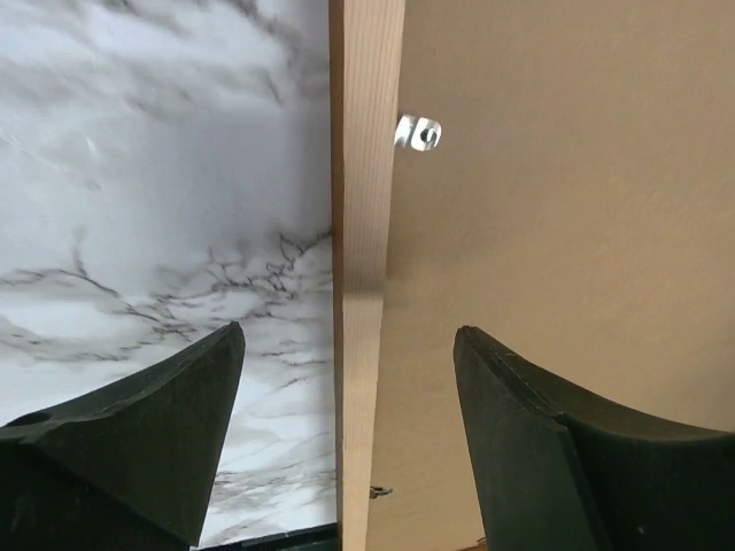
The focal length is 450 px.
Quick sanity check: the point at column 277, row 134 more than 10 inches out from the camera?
No

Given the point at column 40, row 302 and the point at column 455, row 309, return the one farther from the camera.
point at column 455, row 309

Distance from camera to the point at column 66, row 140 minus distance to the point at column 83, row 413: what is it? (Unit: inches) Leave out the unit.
1.8

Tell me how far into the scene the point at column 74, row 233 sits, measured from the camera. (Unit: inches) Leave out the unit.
5.5

